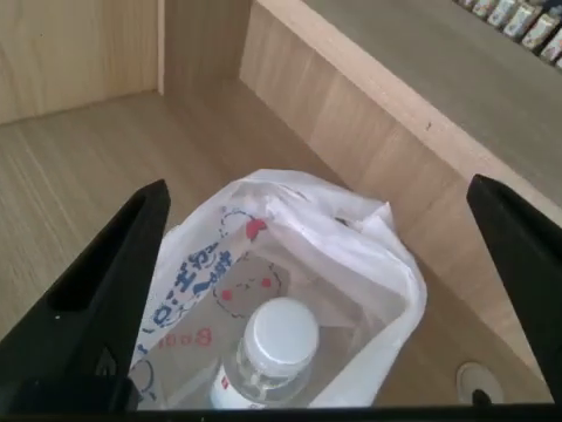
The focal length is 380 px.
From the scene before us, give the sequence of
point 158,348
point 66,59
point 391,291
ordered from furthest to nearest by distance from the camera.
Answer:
point 66,59 → point 158,348 → point 391,291

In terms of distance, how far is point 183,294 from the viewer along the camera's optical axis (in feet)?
1.066

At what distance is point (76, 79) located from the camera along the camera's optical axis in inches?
18.66

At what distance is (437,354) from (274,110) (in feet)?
1.250

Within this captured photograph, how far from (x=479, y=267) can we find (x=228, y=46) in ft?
1.455

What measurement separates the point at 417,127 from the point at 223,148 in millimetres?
316

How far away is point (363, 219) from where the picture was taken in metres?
0.266

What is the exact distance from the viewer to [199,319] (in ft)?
1.202

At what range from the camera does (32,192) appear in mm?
414

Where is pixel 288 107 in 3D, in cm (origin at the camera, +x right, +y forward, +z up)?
(1.1, 53.3, 14.5)

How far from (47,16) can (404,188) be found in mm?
435

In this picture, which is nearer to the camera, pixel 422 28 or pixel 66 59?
pixel 422 28

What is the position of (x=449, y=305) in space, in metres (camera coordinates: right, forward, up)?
(0.197, 0.442, -0.111)

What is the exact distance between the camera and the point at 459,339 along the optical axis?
0.420 m

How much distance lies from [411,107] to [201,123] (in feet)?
1.157

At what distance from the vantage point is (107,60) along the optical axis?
0.479 meters

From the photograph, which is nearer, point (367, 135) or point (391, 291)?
point (391, 291)

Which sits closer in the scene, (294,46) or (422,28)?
(422,28)

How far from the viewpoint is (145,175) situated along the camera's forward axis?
45.6cm

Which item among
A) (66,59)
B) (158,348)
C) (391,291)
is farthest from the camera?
(66,59)

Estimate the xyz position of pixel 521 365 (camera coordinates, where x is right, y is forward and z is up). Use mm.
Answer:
(269, 417, -172)

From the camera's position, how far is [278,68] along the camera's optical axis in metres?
0.522

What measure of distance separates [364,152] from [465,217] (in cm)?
13.6
